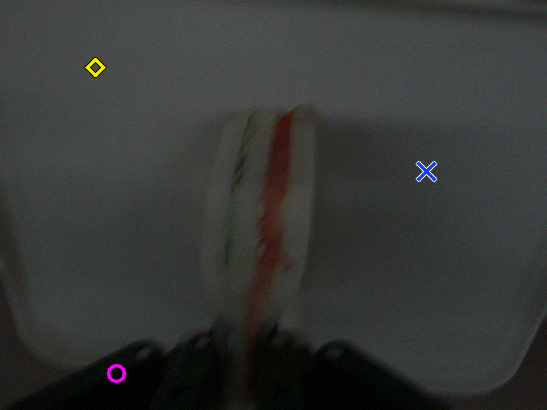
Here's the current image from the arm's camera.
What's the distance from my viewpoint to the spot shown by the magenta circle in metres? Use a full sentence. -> Measured from the camera, the spot shown by the magenta circle is 0.099m away.
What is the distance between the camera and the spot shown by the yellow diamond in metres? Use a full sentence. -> The estimated depth of the spot shown by the yellow diamond from the camera is 0.185m.
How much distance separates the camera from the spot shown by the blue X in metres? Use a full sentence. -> The spot shown by the blue X has a depth from the camera of 0.204m.
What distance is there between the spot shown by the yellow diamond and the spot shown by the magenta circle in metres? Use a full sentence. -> A string stretched from the spot shown by the yellow diamond to the spot shown by the magenta circle would measure 0.165m.
